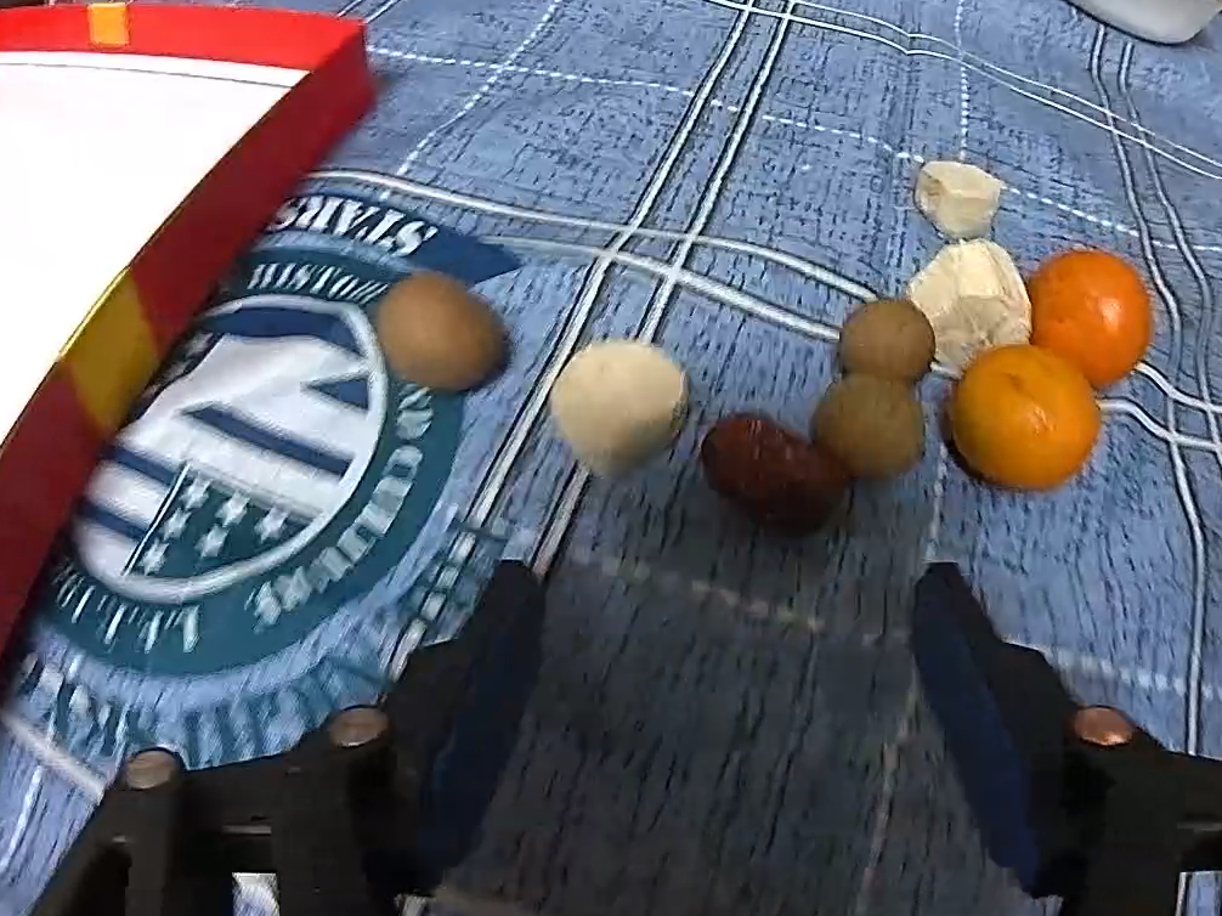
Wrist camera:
The true width of the pale chunk is 1.0 inches.
The empty red tray at (247,205) and the pale chunk at (616,402) sit about 4.5 inches from each other.
